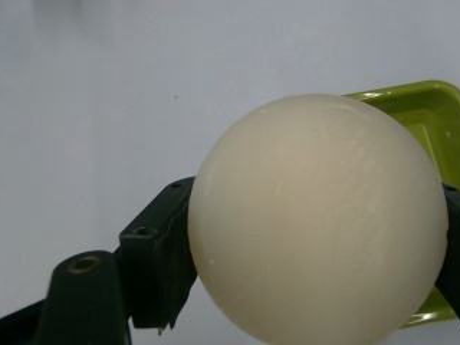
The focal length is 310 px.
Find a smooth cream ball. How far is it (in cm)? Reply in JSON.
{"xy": [318, 207], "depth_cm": 7.0}
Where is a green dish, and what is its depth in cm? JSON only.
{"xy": [429, 105], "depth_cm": 19.3}
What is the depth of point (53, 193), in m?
0.216
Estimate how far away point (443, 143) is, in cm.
19.6
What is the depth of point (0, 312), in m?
0.197
